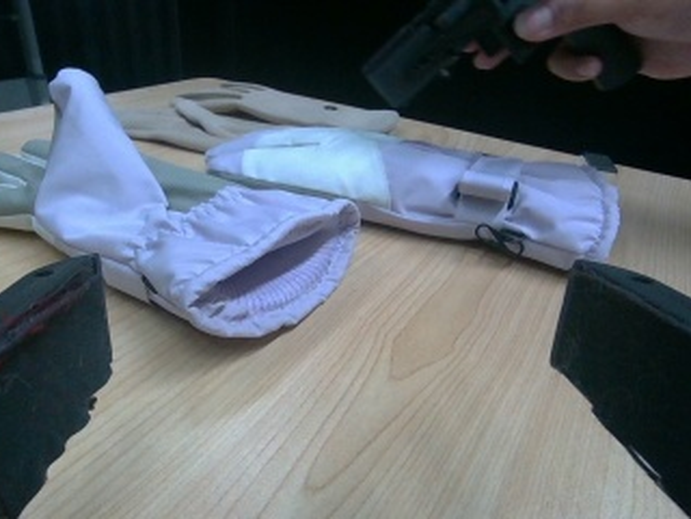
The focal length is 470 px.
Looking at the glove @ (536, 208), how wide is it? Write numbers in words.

Five centimetres.

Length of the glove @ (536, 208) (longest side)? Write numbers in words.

Twenty-four centimetres.

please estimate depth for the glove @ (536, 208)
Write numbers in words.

Twenty-four centimetres.

